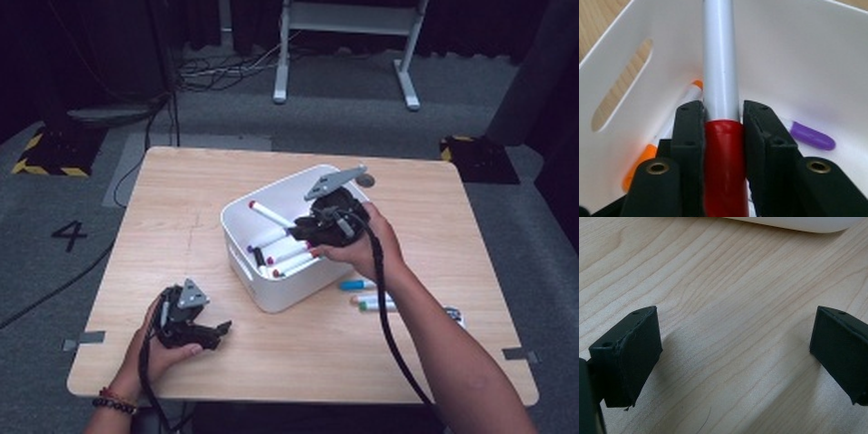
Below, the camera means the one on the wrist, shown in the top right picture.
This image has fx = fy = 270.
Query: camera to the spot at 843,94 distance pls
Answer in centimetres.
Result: about 25.4 centimetres
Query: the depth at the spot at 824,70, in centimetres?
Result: about 23.9 centimetres
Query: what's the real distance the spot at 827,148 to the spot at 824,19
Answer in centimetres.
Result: about 14.2 centimetres
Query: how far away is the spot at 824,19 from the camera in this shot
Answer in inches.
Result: about 7.7 inches
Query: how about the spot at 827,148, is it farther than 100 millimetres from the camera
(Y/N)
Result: Y
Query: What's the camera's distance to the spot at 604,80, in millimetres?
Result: about 167 millimetres
